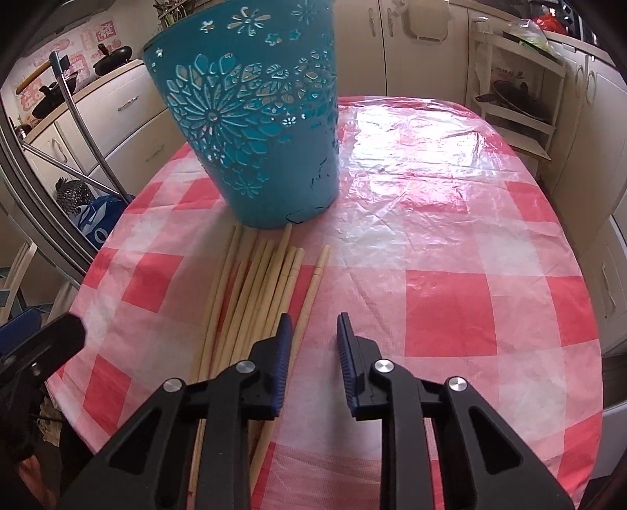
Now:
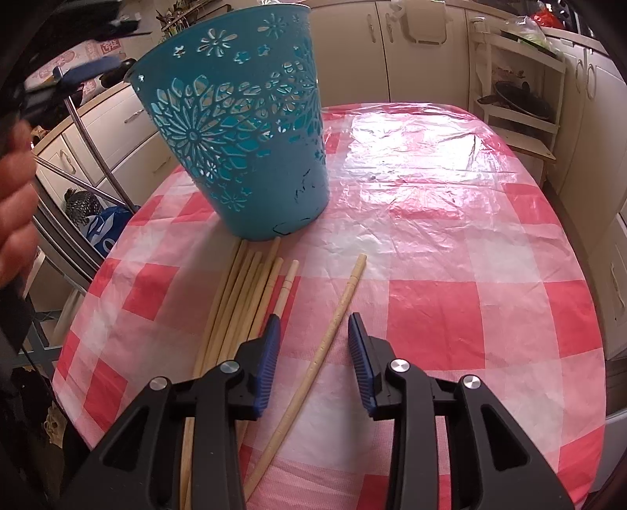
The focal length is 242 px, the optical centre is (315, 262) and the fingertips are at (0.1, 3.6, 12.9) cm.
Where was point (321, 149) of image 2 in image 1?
[337, 138]
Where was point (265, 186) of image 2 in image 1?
[282, 173]
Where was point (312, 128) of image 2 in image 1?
[332, 116]
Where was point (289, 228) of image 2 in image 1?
[302, 216]
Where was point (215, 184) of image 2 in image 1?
[229, 169]
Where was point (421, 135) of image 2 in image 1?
[426, 131]
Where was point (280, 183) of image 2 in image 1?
[297, 170]
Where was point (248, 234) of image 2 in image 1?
[258, 222]
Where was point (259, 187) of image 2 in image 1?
[276, 174]
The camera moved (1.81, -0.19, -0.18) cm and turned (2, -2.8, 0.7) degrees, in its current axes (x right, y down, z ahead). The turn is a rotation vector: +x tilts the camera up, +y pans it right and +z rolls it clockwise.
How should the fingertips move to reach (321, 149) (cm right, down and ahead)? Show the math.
Match in image 1: (337, 138)
Lens distortion: noticeable, but triangulation still works here
Without the rotation = (337, 138) rotated by (-2, 2.8, -0.7) degrees = (347, 148)
Disparity in x = 347 - 321 = 26 px
Pixels from centre = 347 - 315 = 32 px
Depth = (focal length × move right - pixels from centre × move ahead) / disparity = (242 × 1.81 - 32 × (-0.18)) / 26 = (438.02 - (-5.76)) / 26 = 443.78 / 26 = 17.1 cm
Right of the camera ≈ 0.5 cm
Down from the camera ≈ -8.7 cm
Offset = (right, down, depth) - fingertips = (0.5, -8.7, 17.1) - (0.1, 3.6, 12.9) = (0.4, -12.3, 4.2) cm
Between the fingers? no
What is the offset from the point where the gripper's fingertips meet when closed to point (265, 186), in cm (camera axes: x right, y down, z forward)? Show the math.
Match in image 1: (282, 173)
Lens distortion: small
Without the rotation = (282, 173) rotated by (-2, 2.8, -0.7) degrees = (293, 183)
Disparity in x = 293 - 265 = 28 px
Pixels from centre = 293 - 315 = -22 px
Depth = (focal length × move right - pixels from centre × move ahead) / disparity = (242 × 1.81 - (-22) × (-0.18)) / 28 = (438.02 - 3.96) / 28 = 434.06 / 28 = 15.5 cm
Right of the camera ≈ -3.3 cm
Down from the camera ≈ -5.1 cm
Offset = (right, down, depth) - fingertips = (-3.3, -5.1, 15.5) - (0.1, 3.6, 12.9) = (-3.4, -8.7, 2.6) cm
Between the fingers? no
